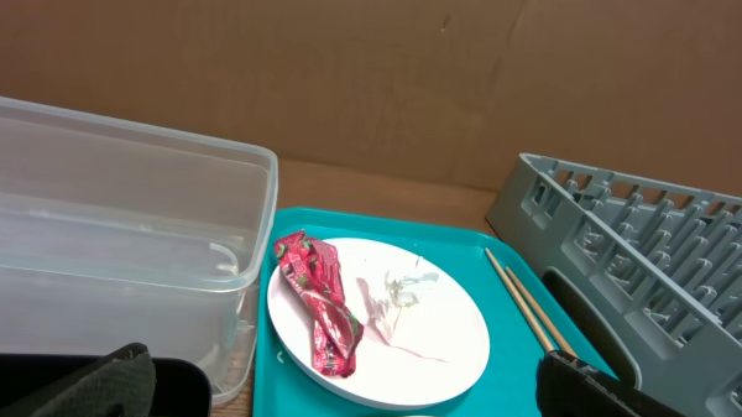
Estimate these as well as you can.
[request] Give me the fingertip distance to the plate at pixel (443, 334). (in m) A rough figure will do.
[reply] 0.27
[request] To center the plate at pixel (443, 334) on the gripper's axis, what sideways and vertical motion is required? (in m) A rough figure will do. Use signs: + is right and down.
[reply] [0.08, 0.16]
